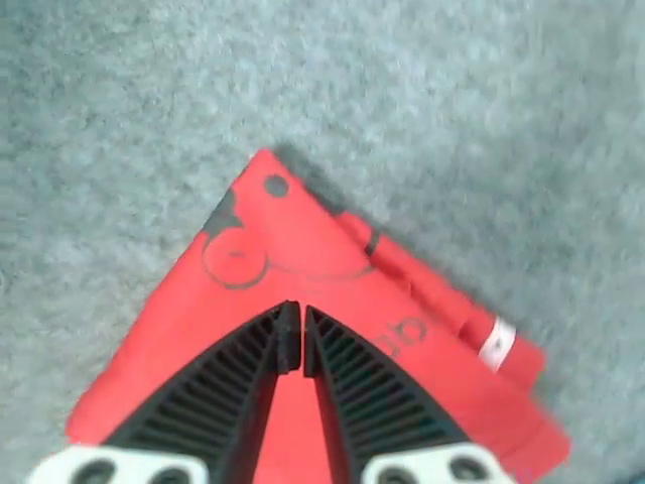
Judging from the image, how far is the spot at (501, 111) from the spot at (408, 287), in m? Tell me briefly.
The distance separating the spot at (501, 111) and the spot at (408, 287) is roughly 0.086 m.

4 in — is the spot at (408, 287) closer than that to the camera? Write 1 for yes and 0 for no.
0

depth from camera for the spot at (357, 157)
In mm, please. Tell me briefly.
The spot at (357, 157) is at a depth of 195 mm.

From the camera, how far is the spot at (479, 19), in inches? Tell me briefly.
Looking through the camera, the spot at (479, 19) is about 7.4 in away.

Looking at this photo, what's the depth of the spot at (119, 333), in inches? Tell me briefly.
The camera sees the spot at (119, 333) at a depth of 8.0 in.

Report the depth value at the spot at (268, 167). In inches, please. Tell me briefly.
From the viewpoint of this photo, the spot at (268, 167) is 7.2 in away.

